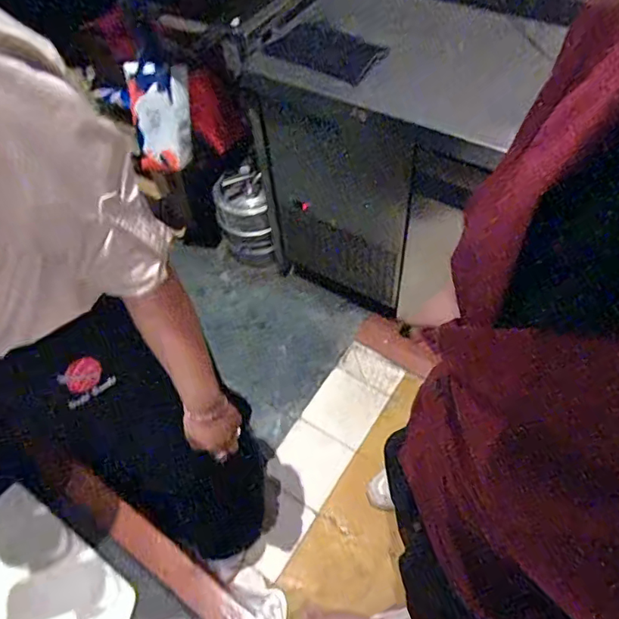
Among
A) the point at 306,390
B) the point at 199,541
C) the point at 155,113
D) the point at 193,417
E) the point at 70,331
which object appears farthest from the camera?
the point at 306,390

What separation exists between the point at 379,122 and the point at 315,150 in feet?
0.904

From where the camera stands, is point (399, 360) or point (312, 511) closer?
point (312, 511)

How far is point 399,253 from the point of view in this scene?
143.6 cm

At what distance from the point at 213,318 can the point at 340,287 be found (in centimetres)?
45.2

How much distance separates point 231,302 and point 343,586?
3.157ft

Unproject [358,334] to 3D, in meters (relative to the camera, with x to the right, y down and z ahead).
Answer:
(0.164, 0.085, 1.722)

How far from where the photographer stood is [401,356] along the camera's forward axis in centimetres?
167.6

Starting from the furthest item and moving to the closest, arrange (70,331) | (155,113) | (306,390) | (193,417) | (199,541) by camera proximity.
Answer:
1. (306,390)
2. (155,113)
3. (199,541)
4. (193,417)
5. (70,331)

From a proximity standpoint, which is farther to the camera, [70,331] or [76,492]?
[76,492]

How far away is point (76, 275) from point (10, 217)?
0.319ft

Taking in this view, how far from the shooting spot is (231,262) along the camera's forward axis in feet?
6.262

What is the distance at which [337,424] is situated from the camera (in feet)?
5.118

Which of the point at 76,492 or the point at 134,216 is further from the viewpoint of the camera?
the point at 76,492

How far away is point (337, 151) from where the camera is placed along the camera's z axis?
129.9 cm

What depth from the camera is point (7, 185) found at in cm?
42.7

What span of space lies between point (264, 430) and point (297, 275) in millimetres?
575

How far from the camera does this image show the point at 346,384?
64.50 inches

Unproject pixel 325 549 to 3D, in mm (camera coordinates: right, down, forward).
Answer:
(40, 625, 1338)

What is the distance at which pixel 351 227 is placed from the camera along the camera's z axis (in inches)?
59.30

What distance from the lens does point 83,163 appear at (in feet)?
1.466

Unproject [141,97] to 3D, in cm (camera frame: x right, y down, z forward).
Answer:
(-47.0, -59.5, 143.9)

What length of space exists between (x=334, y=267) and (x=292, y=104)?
0.576 metres
